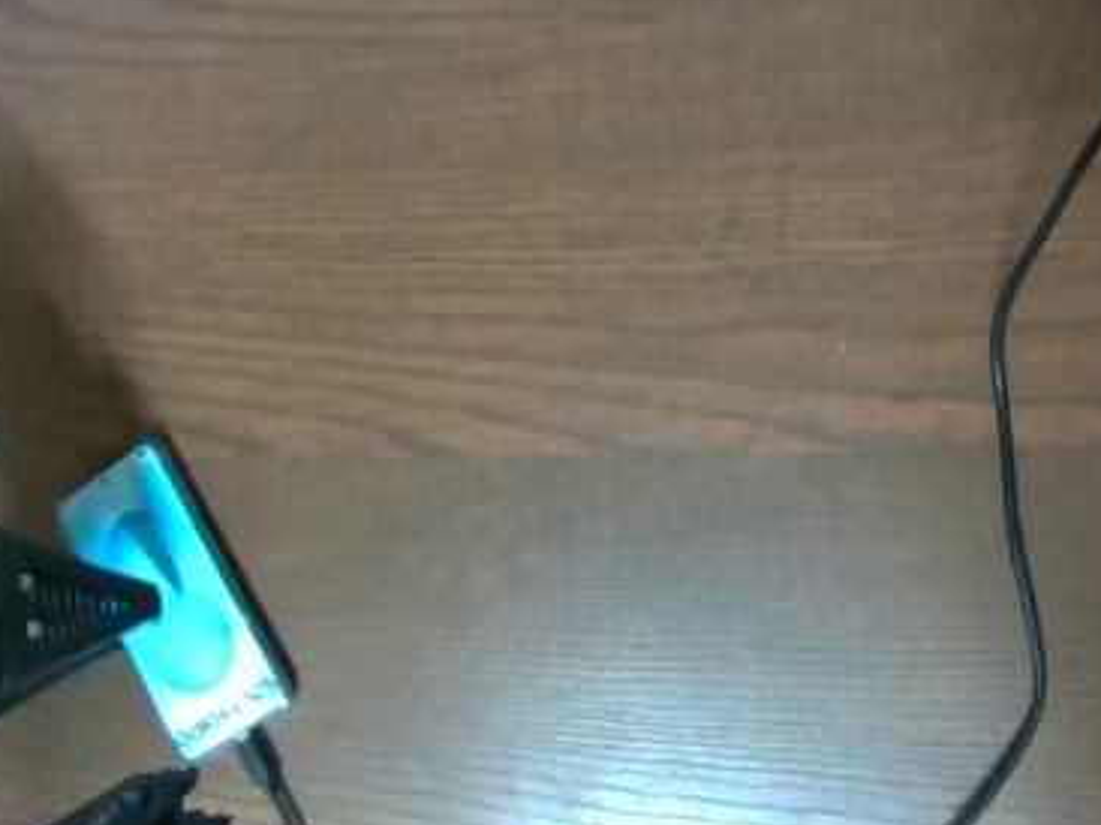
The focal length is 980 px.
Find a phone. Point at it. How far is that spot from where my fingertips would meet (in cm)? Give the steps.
Where the fingertips would meet: pixel (641, 824), depth: about 9.5 cm
Phone: pixel (209, 654), depth: about 46.2 cm
Ahead = object depth - fingertip depth = 46.2 - 9.5 = 36.7 cm
Right of the fingertips: about -20.6 cm
Down from the fingertips: about 5.5 cm
Straight-line distance = sqrt(ahead^2 + right^2 + down^2) = sqrt(36.7^2 + (-20.6)^2 + 5.5^2) = 42.4 cm
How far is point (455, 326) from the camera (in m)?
0.44
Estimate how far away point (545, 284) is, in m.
0.43
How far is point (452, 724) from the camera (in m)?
0.44
